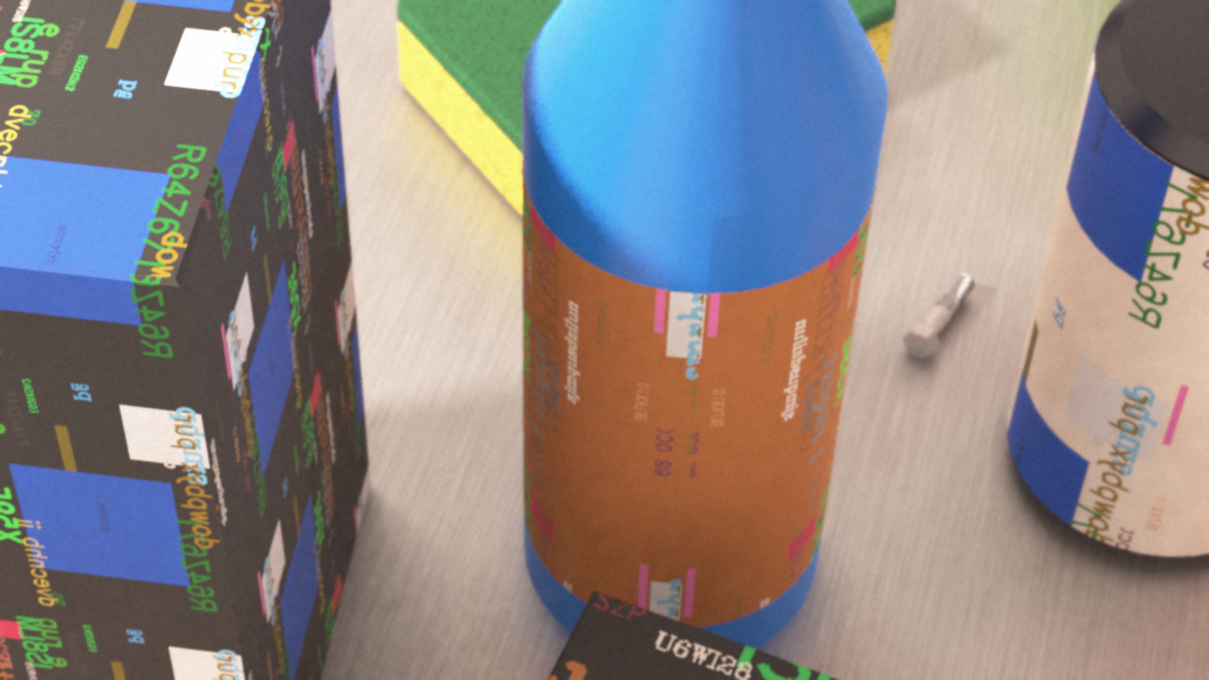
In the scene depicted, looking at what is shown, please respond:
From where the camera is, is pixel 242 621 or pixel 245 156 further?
pixel 242 621

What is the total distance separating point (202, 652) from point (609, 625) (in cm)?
7.5

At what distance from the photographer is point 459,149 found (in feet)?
2.00

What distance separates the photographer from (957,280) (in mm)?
574

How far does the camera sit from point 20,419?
373 millimetres

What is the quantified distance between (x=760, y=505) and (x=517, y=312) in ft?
0.40

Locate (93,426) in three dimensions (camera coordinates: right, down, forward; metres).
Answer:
(-0.081, 0.014, 0.372)

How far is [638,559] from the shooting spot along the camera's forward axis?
47.8 cm

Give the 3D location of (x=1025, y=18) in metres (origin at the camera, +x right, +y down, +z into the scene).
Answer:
(0.116, -0.088, 0.648)

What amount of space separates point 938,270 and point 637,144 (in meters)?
0.20

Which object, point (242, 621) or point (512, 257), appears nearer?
point (242, 621)

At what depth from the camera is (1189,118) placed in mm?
444

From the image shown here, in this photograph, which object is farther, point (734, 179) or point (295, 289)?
point (295, 289)

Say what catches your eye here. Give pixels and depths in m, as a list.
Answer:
- bolt (938, 317): 0.565 m

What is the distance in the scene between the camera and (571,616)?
1.658 ft

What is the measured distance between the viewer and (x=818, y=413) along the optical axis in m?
0.46

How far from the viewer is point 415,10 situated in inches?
23.69

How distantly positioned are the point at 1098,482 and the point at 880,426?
0.194 feet
